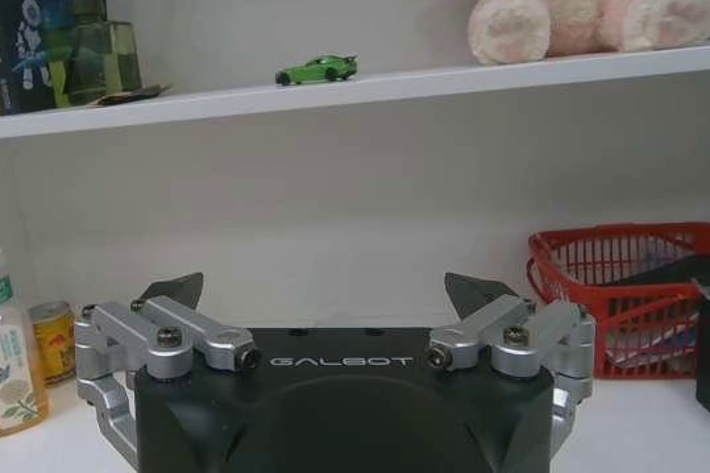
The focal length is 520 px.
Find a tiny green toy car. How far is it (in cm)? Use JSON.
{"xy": [327, 67], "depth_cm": 48.9}
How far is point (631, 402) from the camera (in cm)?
51.6
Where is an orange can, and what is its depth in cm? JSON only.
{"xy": [52, 318], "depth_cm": 64.4}
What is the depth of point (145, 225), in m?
0.754
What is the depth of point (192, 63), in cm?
69.7
